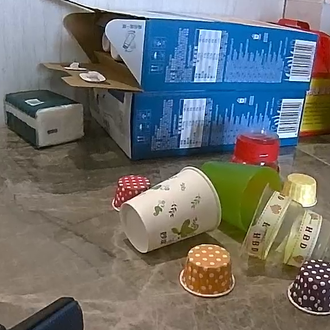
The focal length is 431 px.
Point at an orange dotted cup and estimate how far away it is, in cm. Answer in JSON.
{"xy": [208, 271], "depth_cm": 36.5}
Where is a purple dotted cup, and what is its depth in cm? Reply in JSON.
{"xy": [316, 288], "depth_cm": 35.8}
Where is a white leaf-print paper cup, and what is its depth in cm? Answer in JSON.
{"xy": [172, 209], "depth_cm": 40.6}
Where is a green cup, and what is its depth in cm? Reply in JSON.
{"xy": [241, 187], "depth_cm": 44.2}
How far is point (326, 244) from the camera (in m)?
0.40
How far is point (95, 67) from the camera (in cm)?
66.9
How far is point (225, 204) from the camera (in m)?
0.46
